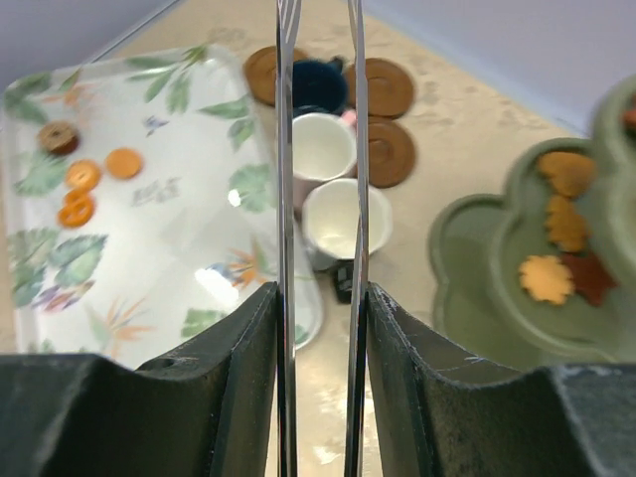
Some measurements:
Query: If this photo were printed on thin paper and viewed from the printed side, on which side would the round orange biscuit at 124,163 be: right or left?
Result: Left
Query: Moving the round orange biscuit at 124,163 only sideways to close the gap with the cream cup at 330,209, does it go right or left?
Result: Right
